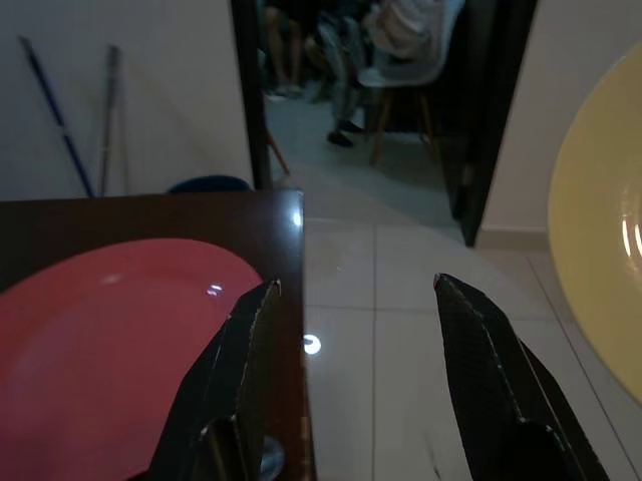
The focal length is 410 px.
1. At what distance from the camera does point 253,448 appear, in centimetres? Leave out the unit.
7.4
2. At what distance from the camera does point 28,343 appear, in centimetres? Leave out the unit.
29.7
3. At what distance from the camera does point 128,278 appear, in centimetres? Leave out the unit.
33.9
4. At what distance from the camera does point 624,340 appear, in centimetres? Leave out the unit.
14.5
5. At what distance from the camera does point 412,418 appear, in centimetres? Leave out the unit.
92.1
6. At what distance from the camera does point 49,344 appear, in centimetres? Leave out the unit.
29.8
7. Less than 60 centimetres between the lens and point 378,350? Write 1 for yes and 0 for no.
0
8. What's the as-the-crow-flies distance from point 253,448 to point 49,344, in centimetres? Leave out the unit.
29.5
